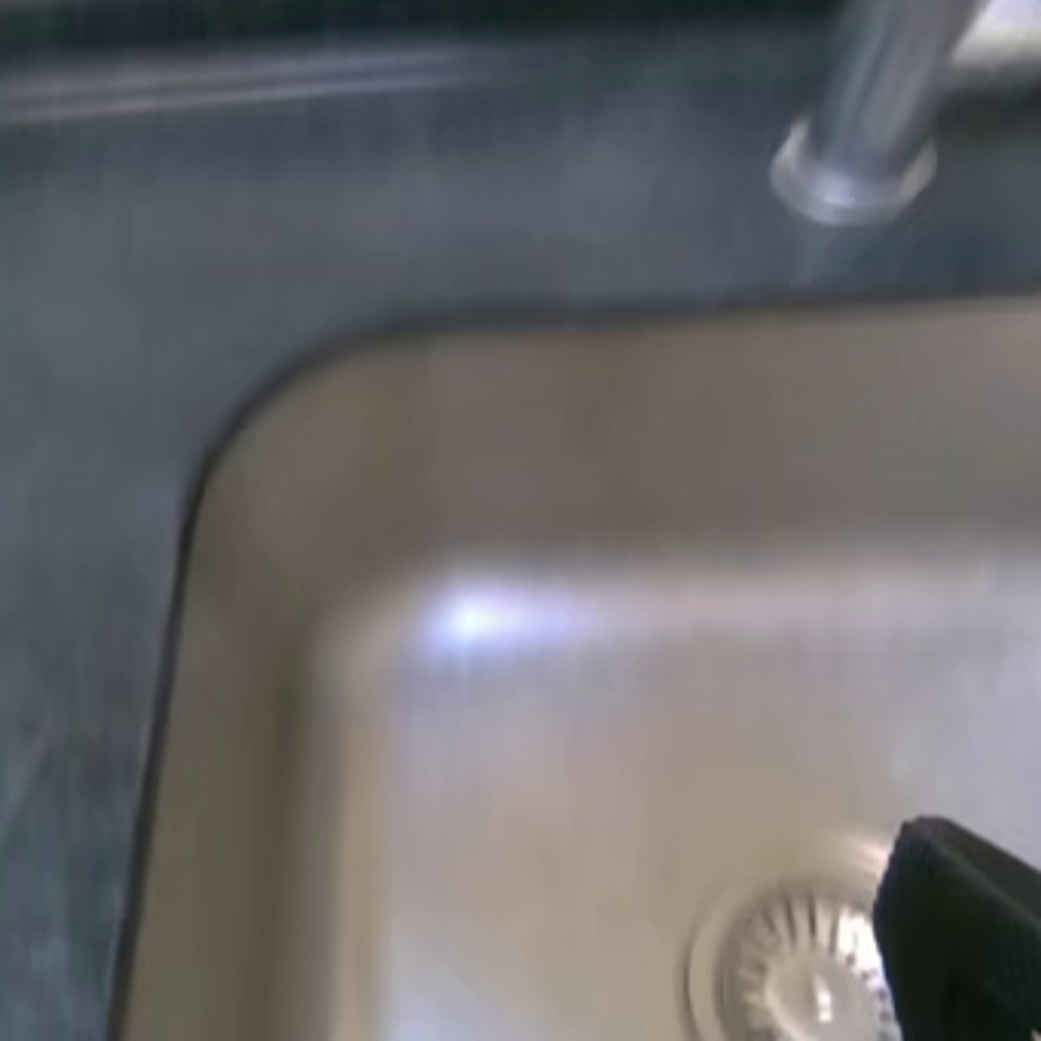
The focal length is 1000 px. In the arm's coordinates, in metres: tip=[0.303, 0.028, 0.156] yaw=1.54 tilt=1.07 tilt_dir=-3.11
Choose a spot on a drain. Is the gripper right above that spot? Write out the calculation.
Drain: pixel (801, 966)
Going straight down, the gripper lands at: (470, 1010)
Offset right in the image: about 0.115 m
Offset up in the image: about 0.034 m
Image right, in the arm's axes = (cos(yaw), sin(yaw)) = (cos(1.54), sin(1.54)) = (0.031, 1.000)
Image up, in the arm's axes = (-sin(yaw), cos(yaw)) = (-1.000, 0.031)
Move = offset right * image right + offset up * image up = 0.115 * (0.031, 1.000) + 0.034 * (-1.000, 0.031) = (-0.030, 0.116) m
New position = tip + move = (0.303, 0.028) + (-0.030, 0.116) = (0.273, 0.144) m
Distance to move = sqrt((-0.030)^2 + 0.116^2) = 0.120 m
Lined up (within 0.02 m)? 0.120 >= 0.02, so no
